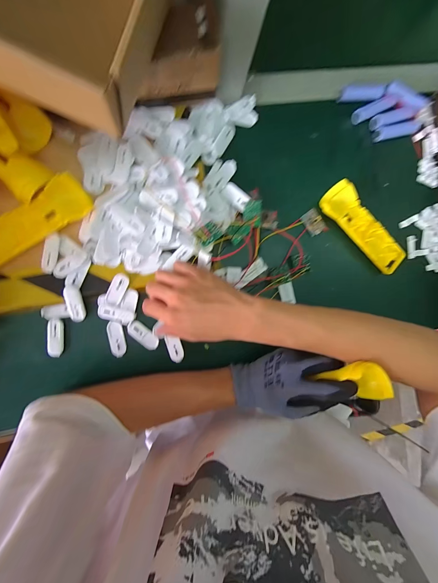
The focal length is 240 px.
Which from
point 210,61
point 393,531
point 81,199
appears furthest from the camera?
point 81,199

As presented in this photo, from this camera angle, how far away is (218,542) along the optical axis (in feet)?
0.640

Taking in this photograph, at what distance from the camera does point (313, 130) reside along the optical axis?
1.208 ft

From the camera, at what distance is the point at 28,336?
32.1 centimetres

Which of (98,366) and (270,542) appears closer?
(270,542)

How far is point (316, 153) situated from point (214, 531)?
0.476m

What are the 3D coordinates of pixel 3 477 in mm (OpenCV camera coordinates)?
(-179, 155, 198)

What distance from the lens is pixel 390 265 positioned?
1.286 feet

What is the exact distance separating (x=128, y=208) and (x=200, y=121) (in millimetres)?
155

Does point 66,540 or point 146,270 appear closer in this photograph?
point 66,540

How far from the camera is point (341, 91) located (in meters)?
0.361

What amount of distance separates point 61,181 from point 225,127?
22.3 cm

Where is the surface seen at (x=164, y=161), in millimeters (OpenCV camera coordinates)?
(-70, -166, 310)

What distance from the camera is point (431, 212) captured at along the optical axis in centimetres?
40.2

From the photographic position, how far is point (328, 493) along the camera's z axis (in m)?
0.262

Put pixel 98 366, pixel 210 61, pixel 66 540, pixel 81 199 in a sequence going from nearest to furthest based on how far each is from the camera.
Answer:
pixel 66 540, pixel 210 61, pixel 81 199, pixel 98 366

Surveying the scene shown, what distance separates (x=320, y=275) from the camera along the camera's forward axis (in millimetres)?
408

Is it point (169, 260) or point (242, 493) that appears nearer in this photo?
point (242, 493)

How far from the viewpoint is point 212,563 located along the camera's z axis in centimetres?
18.0

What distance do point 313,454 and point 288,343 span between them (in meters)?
0.159

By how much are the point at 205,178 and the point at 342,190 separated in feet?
0.668

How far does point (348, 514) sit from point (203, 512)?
0.508 feet

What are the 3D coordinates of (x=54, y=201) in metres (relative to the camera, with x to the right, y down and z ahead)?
(-0.195, -0.107, 0.288)
